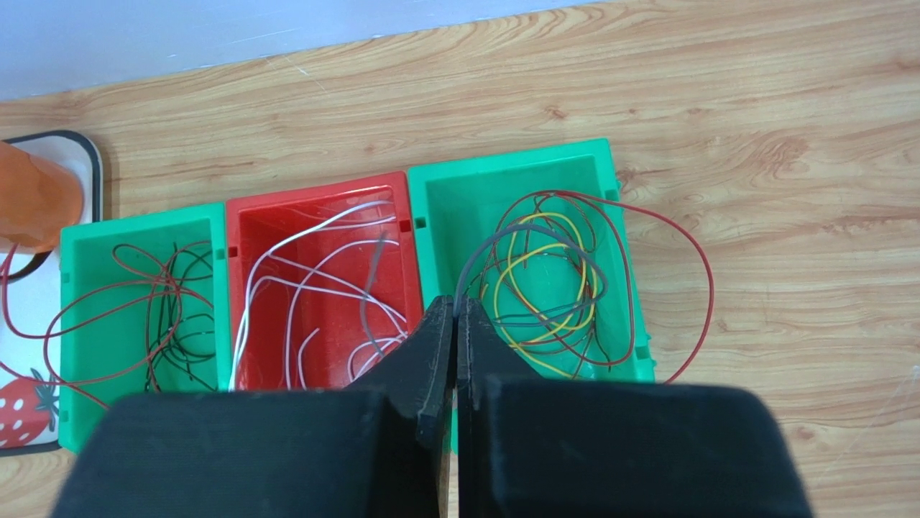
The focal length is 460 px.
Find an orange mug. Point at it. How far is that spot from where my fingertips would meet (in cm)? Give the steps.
Where the fingertips would meet: pixel (452, 311), depth ~ 14.9 cm
Orange mug: pixel (39, 188), depth ~ 36.0 cm
Forward = object depth - fingertip depth = 36.0 - 14.9 = 21.1 cm
Right of the fingertips ~ -32.5 cm
Down from the fingertips ~ -7.2 cm
Total distance = sqrt(forward**2 + right**2 + down**2) = sqrt(21.1**2 + (-32.5)**2 + (-7.2)**2) = 39.4 cm
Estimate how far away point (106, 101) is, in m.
0.414
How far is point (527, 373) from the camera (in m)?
0.086
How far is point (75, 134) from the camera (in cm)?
39.5
